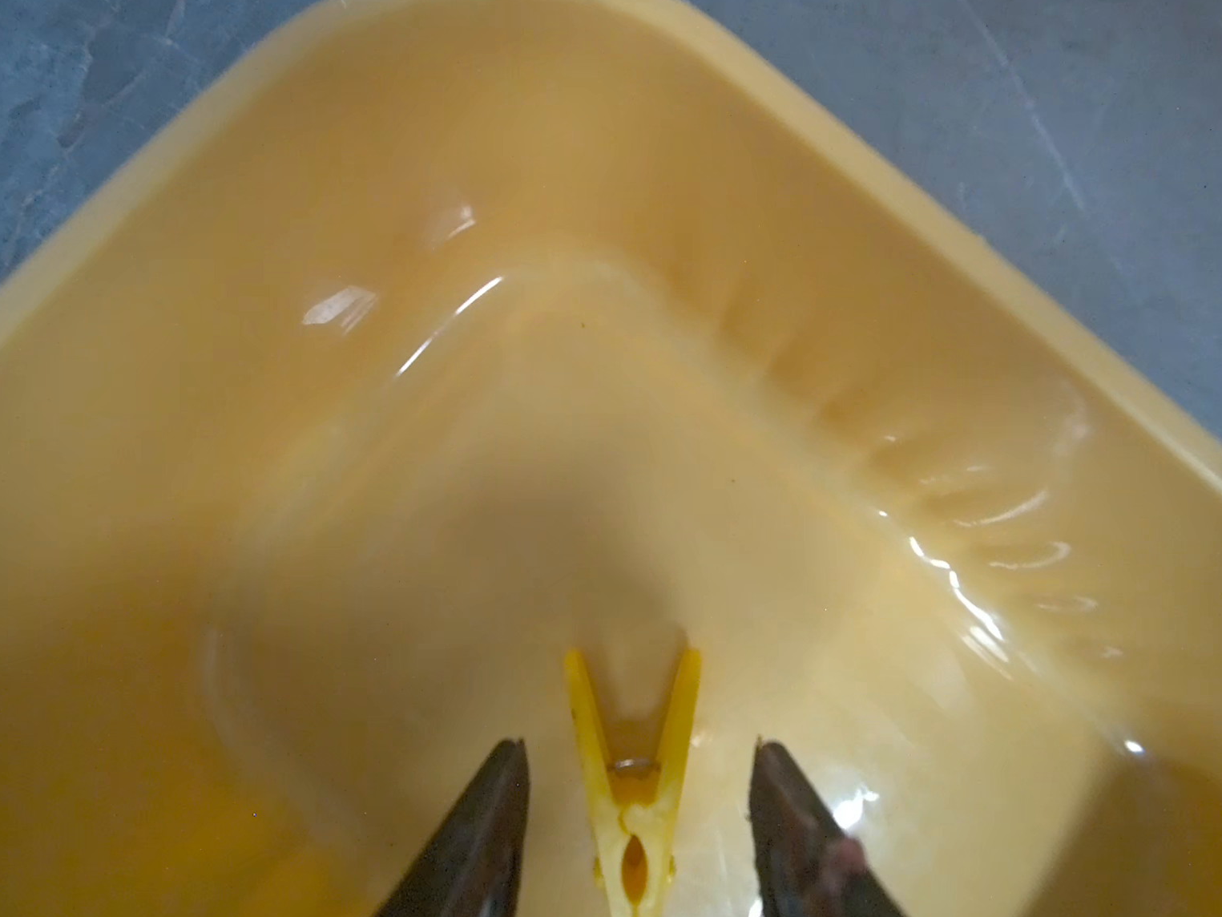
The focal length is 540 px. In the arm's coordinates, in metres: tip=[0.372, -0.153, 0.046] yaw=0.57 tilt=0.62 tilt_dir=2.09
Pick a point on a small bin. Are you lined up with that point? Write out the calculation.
Small bin: pixel (487, 143)
Where the gripper would land, going straight down: (645, 715)
Offset right in the picture ≈ -0.032 m
Offset up in the picture ≈ 0.105 m
Picture right, in the arm's axes = (cos(yaw), sin(yaw)) = (cos(0.57), sin(0.57)) = (0.842, 0.540)
Picture up, in the arm's axes = (-sin(yaw), cos(yaw)) = (-0.540, 0.842)
Move = offset right × picture right + offset up × picture up = -0.032 × (0.842, 0.540) + 0.105 × (-0.540, 0.842) = (-0.084, 0.071) m
Goal = tip + move = (0.372, -0.153) + (-0.084, 0.071) = (0.288, -0.082) m
Distance to move = √((-0.084)² + 0.071²) = 0.110 m
Lined up (within 0.02 m)? 0.110 ≥ 0.02, so no
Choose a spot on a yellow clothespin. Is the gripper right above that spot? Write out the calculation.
Yellow clothespin: pixel (634, 819)
Where the gripper would land, going straight down: (645, 715)
Offset right in the picture ≈ -0.003 m
Offset up in the picture ≈ -0.014 m
Picture right, in the arm's axes = (cos(yaw), sin(yaw)) = (cos(0.57), sin(0.57)) = (0.842, 0.540)
Picture up, in the arm's axes = (-sin(yaw), cos(yaw)) = (-0.540, 0.842)
Move = offset right × picture right + offset up × picture up = -0.003 × (0.842, 0.540) + (-0.014) × (-0.540, 0.842) = (0.005, -0.013) m
Goal = tip + move = (0.372, -0.153) + (0.005, -0.013) = (0.377, -0.166) m
Distance to move = √(0.005² + (-0.013)²) = 0.014 m
Lined up (within 0.02 m)? 0.014 < 0.02, so yes
